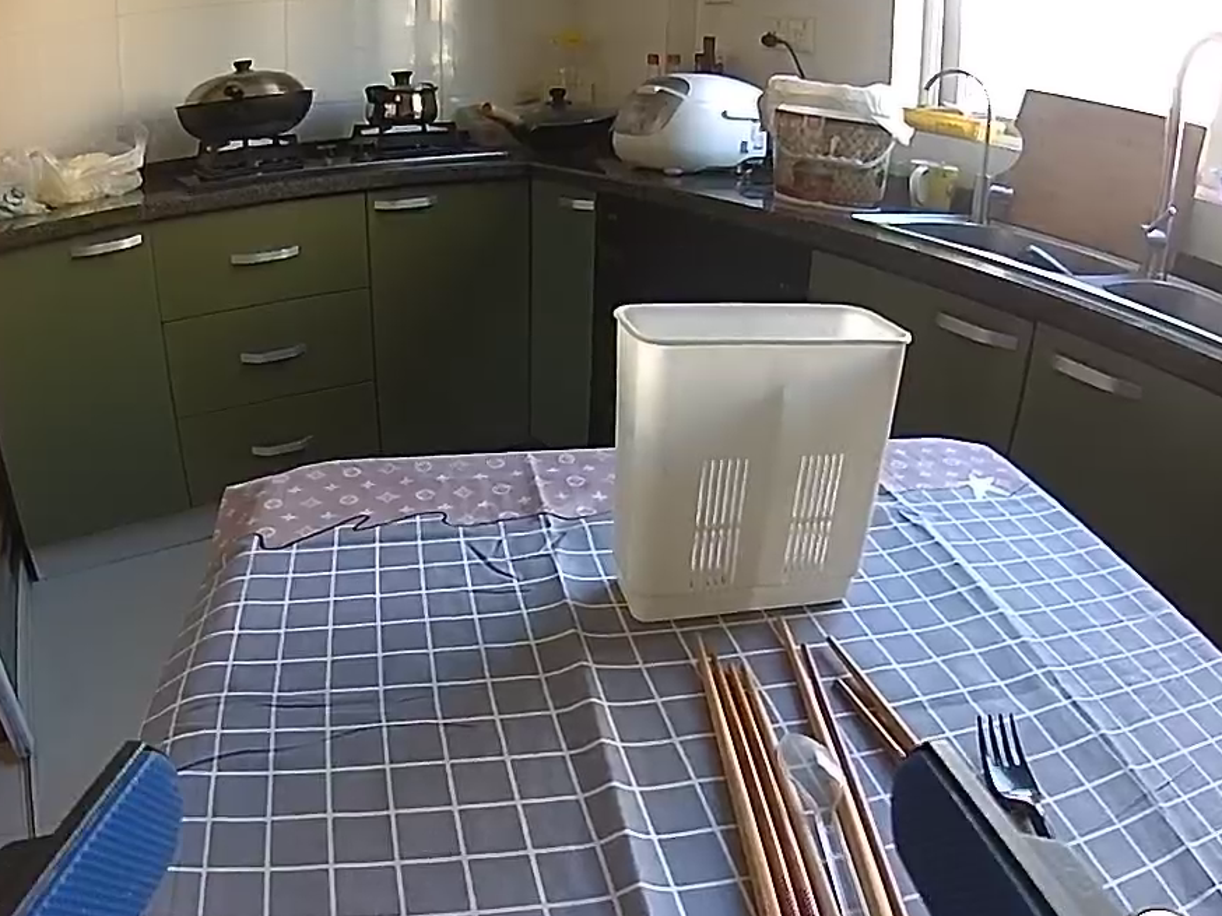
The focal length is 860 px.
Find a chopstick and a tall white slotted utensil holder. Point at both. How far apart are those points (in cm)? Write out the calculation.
Chopstick: at (731, 755), depth ≈ 36.0 cm
Tall white slotted utensil holder: at (754, 414), depth ≈ 40.0 cm
Difference across the image ≈ 15.4 cm
Depth difference = 40.0 - 36.0 = 4.0 cm
Straight-line distance = √(difference across the image² + depth difference²) = √(15.4² + 4.0²) = 15.9 cm
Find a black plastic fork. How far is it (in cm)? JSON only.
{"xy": [996, 730], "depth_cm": 36.9}
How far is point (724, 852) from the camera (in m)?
0.32
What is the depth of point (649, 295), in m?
1.62
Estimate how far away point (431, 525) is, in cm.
54.9
